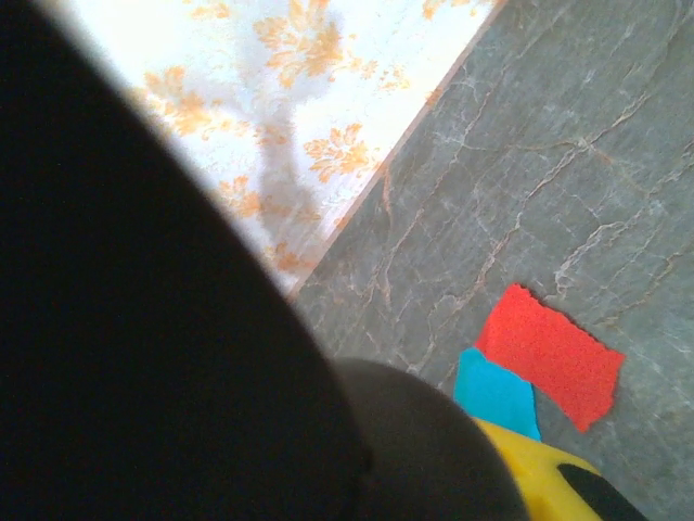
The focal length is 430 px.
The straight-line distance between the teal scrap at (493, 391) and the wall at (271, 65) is 22.6 cm.
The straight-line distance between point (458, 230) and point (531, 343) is 8.2 cm.
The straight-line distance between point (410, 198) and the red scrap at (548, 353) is 14.5 cm.
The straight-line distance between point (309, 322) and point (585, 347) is 27.6 cm.
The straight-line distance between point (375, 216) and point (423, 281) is 7.9 cm.
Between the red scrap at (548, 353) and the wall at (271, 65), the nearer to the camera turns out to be the red scrap.
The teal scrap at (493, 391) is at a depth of 22.5 cm.
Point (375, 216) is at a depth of 33.8 cm.
